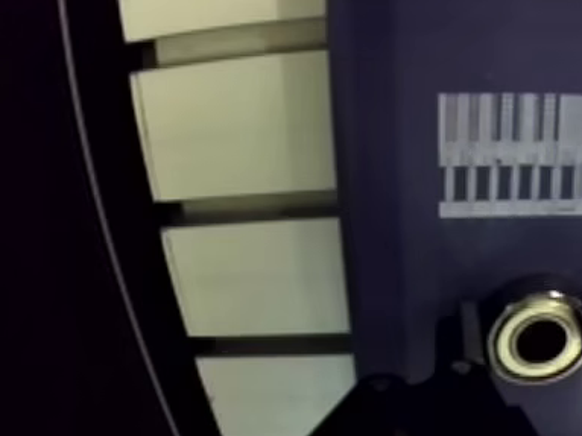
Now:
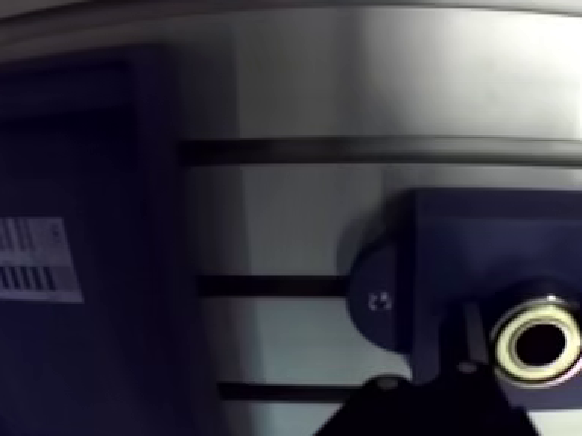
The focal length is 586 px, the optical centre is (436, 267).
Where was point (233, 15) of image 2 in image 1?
out of view
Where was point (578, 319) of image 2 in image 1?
moved
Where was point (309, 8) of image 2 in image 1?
out of view
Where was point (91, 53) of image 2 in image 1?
out of view
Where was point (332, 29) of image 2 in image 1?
out of view
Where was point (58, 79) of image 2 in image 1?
out of view
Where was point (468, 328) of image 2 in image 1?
on the gripper
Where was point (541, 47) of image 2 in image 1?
out of view
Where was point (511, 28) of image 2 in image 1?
out of view
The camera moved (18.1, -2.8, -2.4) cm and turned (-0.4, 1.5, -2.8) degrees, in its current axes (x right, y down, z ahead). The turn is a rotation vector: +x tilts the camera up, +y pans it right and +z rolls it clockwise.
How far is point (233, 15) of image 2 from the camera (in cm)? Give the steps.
In image 1: out of view, so can't triangulate
Depth ≈ 15.6 cm
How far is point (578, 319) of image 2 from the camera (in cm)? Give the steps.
In image 1: it moved, so can't triangulate
Depth ≈ 17.5 cm
